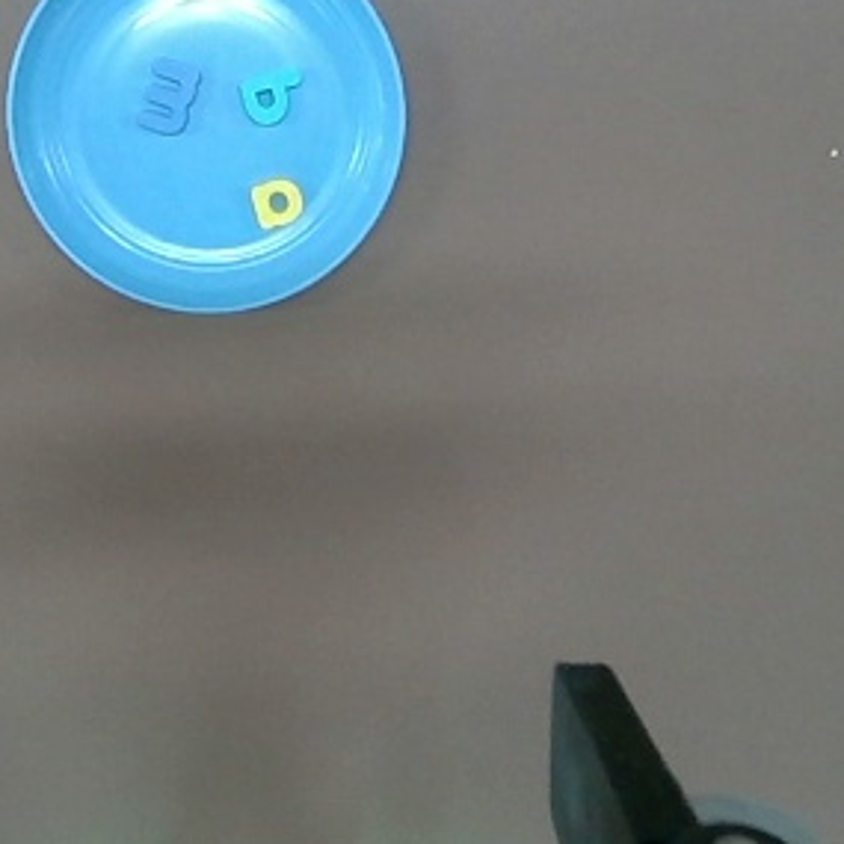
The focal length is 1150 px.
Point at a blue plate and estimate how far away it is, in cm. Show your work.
Location: (205, 108)
Edges: (7, 115), (404, 115)
Apparent size = 404 - 7 = 397 px
True size ≈ 19.8 cm
Depth = focal length * true size / apparent size = 1150 * 19.8 / 397 = 57.4 cm
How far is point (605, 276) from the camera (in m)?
0.622
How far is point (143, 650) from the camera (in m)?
0.655
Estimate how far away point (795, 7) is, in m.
0.596
